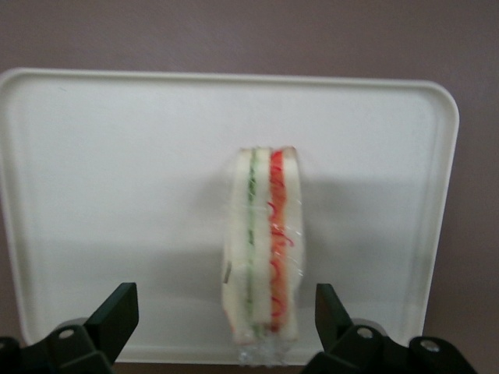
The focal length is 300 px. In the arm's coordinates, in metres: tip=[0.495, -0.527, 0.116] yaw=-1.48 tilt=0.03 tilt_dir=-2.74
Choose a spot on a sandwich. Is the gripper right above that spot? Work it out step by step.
Sandwich: pixel (263, 249)
Where the gripper would land: (232, 256)
Error right in the picture ≈ 0.022 m
Error up in the picture ≈ 0.005 m
Picture right, in the arm's axes = (cos(yaw), sin(yaw)) = (cos(-1.48), sin(-1.48)) = (0.091, -0.996)
Picture up, in the arm's axes = (-sin(yaw), cos(yaw)) = (0.996, 0.091)
Move = error right * picture right + error up * picture up = 0.022 * (0.091, -0.996) + 0.005 * (0.996, 0.091) = (0.007, -0.021) m
Goal = tip + move = (0.495, -0.527) + (0.007, -0.021) = (0.502, -0.548) m
Distance to move = sqrt(0.007^2 + (-0.021)^2) = 0.022 m
Lined up (within 0.02 m)? 0.022 >= 0.02, so no
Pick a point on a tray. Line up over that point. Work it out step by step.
Tray: pixel (118, 179)
Where the gripper would land: (232, 256)
Error right in the picture ≈ -0.100 m
Error up in the picture ≈ 0.044 m
Picture right, in the arm's axes = (cos(yaw), sin(yaw)) = (cos(-1.48), sin(-1.48)) = (0.091, -0.996)
Picture up, in the arm's axes = (-sin(yaw), cos(yaw)) = (0.996, 0.091)
Move = error right * picture right + error up * picture up = -0.100 * (0.091, -0.996) + 0.044 * (0.996, 0.091) = (0.035, 0.104) m
Goal = tip + move = (0.495, -0.527) + (0.035, 0.104) = (0.530, -0.423) m
Distance to move = sqrt(0.035^2 + 0.104^2) = 0.110 m
Lined up to begin with (within 0.02 m)? 0.110 >= 0.02, so no
